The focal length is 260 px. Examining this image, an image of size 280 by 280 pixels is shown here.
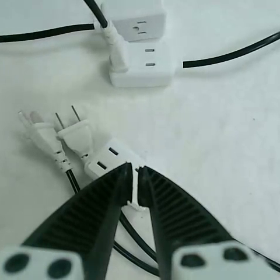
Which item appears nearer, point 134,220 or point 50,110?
point 134,220

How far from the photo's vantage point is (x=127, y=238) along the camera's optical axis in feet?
0.593

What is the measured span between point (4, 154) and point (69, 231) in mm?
137

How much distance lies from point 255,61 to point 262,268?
0.186m

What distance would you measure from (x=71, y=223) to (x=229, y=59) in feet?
0.555

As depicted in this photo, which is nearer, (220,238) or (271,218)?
(220,238)

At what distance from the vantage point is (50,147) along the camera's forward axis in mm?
185

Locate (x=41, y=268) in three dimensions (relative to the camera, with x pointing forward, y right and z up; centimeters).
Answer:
(7.2, -2.6, -3.4)

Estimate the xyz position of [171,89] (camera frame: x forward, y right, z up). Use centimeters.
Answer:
(21.0, 2.5, 4.0)

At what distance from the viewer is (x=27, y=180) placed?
19.5cm

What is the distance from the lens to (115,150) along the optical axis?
17.3cm

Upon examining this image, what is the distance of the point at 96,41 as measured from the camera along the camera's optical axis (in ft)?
0.740

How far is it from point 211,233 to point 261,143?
132 mm

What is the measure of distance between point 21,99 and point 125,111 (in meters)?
0.083

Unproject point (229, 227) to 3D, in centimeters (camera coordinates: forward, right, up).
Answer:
(18.0, 6.2, -6.0)

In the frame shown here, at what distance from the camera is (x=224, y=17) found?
0.748 feet

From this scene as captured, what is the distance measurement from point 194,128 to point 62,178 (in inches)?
4.15

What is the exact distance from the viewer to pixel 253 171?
0.190 metres

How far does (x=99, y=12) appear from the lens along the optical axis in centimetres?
15.0

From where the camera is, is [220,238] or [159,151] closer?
[220,238]

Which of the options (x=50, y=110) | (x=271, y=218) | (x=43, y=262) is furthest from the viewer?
(x=50, y=110)

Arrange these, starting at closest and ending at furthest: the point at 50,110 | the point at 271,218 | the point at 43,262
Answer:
the point at 43,262
the point at 271,218
the point at 50,110

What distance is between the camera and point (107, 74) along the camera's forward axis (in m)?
0.217
